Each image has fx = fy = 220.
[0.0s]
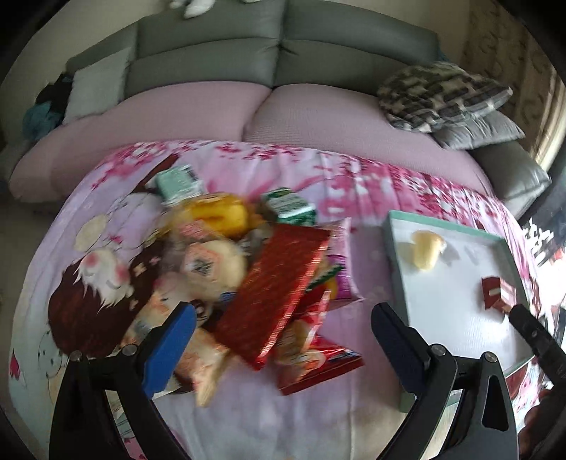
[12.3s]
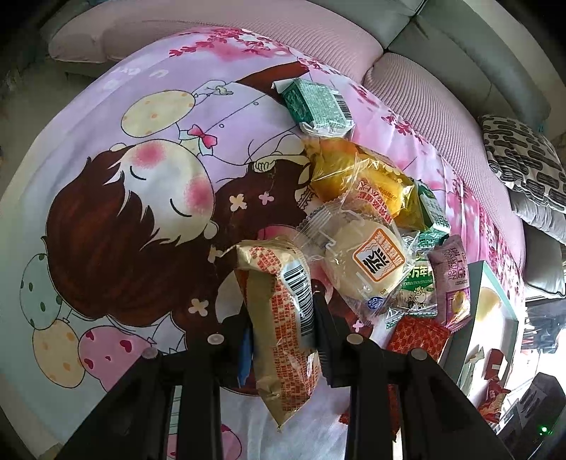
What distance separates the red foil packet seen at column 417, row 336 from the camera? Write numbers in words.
One hundred fifty-nine millimetres

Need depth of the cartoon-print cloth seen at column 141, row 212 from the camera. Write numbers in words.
One hundred twenty-eight millimetres

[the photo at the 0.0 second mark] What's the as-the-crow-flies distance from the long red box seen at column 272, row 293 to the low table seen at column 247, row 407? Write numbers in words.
One hundred five millimetres

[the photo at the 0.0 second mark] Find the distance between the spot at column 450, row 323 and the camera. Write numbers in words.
One hundred eighty-nine millimetres

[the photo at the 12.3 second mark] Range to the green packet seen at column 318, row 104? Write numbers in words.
One hundred fifty-nine millimetres

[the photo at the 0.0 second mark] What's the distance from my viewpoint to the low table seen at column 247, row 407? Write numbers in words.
One hundred forty-six millimetres

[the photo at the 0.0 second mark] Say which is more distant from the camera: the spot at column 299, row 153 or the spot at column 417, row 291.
The spot at column 299, row 153

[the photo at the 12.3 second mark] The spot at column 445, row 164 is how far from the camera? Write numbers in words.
Two hundred seventy-one millimetres

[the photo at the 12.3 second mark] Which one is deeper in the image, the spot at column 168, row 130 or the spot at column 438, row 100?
The spot at column 438, row 100

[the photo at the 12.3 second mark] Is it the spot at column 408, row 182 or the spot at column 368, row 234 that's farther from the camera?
The spot at column 408, row 182

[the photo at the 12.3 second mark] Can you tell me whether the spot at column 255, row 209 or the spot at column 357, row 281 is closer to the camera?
The spot at column 357, row 281

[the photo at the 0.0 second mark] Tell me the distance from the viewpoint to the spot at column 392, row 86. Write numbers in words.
Four hundred ninety-three millimetres

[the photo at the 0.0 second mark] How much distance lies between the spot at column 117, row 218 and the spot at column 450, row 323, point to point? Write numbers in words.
Four hundred forty-five millimetres

